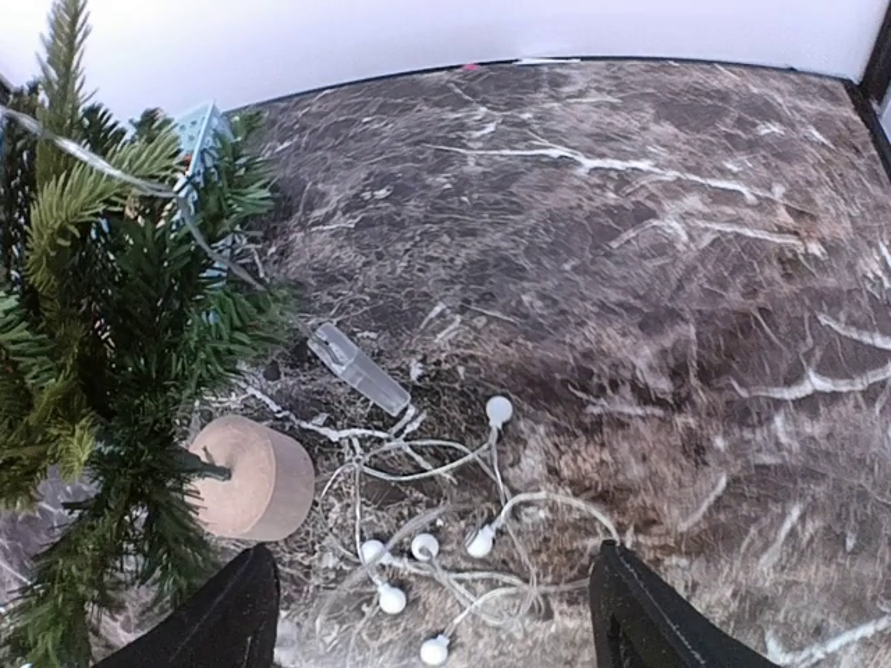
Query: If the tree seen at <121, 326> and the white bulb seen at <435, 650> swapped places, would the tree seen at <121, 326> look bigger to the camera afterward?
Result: no
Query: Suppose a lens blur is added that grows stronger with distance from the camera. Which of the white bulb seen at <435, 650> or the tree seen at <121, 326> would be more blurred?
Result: the white bulb
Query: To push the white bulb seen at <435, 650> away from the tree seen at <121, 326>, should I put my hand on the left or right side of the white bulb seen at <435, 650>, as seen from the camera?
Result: left
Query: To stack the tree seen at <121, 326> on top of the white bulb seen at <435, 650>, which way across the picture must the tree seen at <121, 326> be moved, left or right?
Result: right
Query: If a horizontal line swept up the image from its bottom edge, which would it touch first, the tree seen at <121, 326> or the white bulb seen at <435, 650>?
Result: the white bulb
